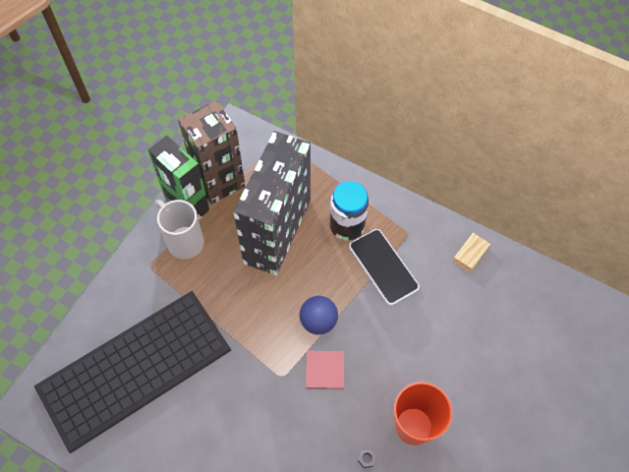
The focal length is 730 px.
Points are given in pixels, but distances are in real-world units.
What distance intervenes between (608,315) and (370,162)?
0.82m

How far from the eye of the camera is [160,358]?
4.022 feet

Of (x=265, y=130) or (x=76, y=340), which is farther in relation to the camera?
(x=265, y=130)

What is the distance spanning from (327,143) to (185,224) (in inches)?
28.28

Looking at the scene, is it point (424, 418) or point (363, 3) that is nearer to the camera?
point (424, 418)

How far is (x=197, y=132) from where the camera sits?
121.9 cm

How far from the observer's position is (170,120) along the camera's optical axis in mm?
2393

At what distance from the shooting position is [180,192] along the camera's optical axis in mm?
1265

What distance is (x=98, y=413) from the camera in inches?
46.73

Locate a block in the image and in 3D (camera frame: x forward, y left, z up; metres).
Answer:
(471, 252), at (1.319, -0.285, -0.029)

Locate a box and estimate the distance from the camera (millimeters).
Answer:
(274, 203), 1155 millimeters

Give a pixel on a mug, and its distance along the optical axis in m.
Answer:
(180,221), 1.331 m

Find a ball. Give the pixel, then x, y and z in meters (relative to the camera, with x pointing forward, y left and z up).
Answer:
(318,315), at (1.212, -0.008, -0.132)

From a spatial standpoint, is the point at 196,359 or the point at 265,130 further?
the point at 265,130

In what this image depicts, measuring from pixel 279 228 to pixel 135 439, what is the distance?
0.41 metres

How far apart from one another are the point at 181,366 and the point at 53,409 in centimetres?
21.3

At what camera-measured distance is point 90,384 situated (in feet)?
3.95

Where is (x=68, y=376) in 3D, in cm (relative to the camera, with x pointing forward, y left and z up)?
(121.1, 40.7, -23.2)

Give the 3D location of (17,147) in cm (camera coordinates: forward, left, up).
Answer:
(234.1, 95.0, 28.5)

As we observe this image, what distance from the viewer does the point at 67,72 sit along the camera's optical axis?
2.48 m

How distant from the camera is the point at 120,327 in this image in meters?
1.27
